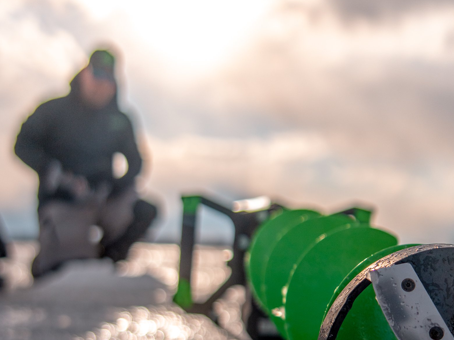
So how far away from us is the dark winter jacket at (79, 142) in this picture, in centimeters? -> 319.8
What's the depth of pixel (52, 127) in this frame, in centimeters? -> 313.5
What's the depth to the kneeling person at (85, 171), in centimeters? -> 318.9
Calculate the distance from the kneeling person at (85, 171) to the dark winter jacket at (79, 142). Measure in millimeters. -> 154
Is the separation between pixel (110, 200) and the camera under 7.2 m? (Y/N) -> Y.
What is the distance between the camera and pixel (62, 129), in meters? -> 3.144
